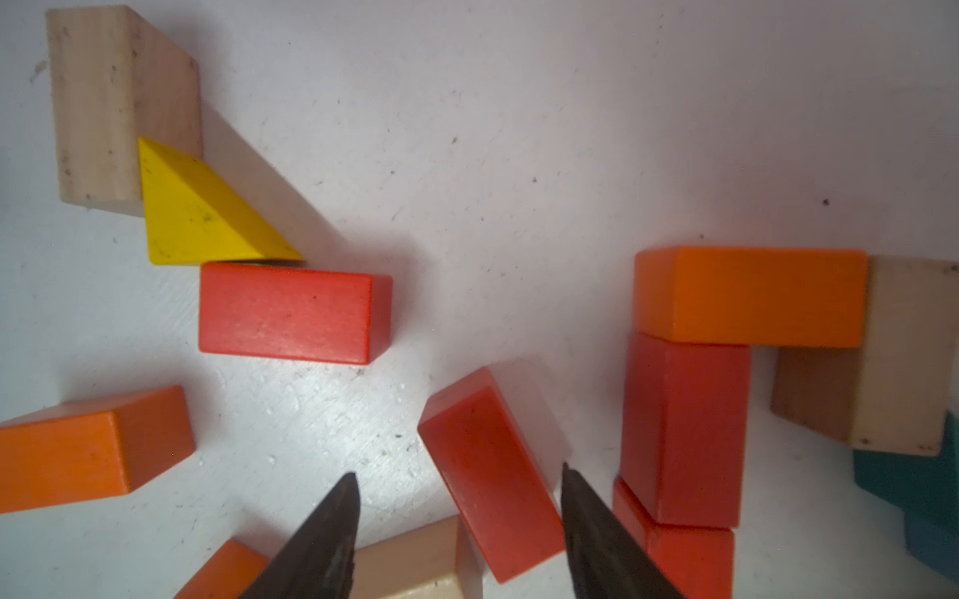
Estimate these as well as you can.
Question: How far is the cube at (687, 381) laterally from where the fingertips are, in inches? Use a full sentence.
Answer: The side-to-side move that centers the gripper on the cube at (687, 381) is 3 in right.

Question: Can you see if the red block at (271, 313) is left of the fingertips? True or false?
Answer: true

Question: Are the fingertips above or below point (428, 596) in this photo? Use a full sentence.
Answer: In the photo, the fingertips are above point (428, 596).

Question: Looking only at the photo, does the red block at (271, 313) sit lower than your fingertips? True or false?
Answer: False.

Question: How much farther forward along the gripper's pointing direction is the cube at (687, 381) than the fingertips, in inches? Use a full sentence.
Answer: The forward distance from the fingertips along the gripper's pointing direction to the cube at (687, 381) is 1 in.

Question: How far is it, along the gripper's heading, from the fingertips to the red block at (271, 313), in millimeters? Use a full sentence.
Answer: Counting only the direction the gripper points, the red block at (271, 313) is ahead of the jaw tips by 36 mm.

